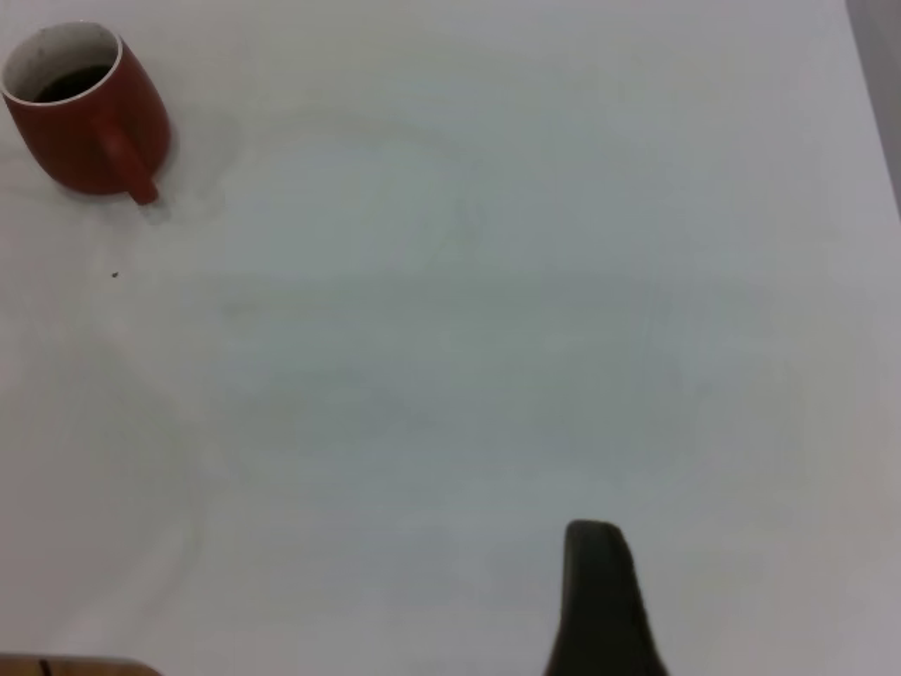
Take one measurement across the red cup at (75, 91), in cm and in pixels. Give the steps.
True size ~ 12.7 cm
Edges: (41, 30), (140, 203)
Apparent size = sqrt((140 - 41)**2 + (203 - 30)**2) = 199 px
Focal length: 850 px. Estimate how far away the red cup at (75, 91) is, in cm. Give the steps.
Depth = focal length * true size / apparent size = 850 * 12.7 / 199 = 54.2 cm
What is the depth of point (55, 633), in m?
0.464
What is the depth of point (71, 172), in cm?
58.0
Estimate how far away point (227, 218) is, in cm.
59.5
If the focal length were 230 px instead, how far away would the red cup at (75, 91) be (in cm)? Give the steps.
Depth = focal length * true size / apparent size = 230 * 12.7 / 199 = 14.7 cm
